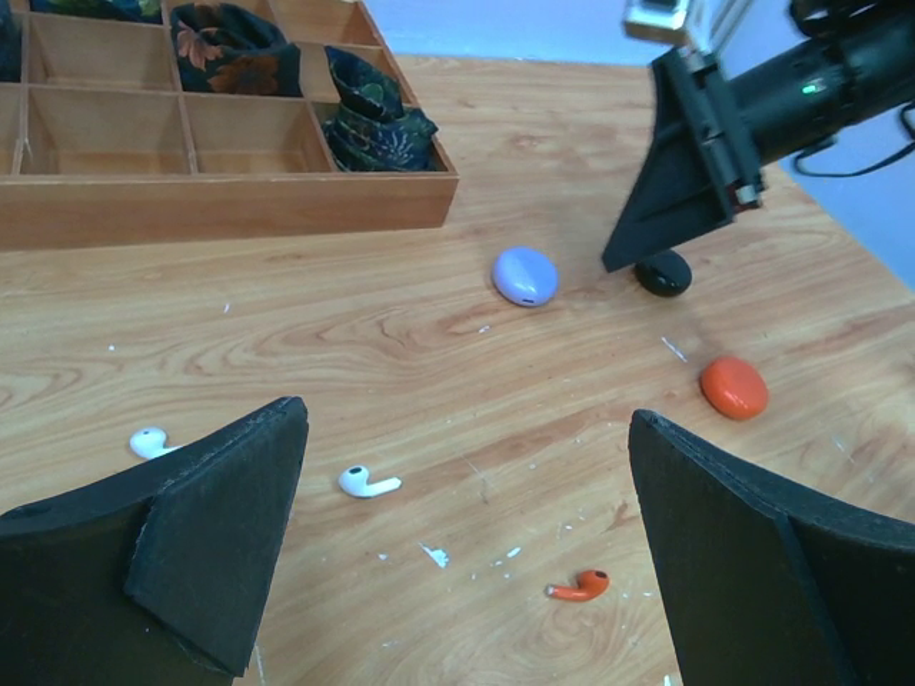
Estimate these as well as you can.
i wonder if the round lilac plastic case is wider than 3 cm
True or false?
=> true
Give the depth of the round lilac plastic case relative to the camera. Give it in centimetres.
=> 40.2 cm
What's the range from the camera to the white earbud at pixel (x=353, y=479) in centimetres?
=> 28.4 cm
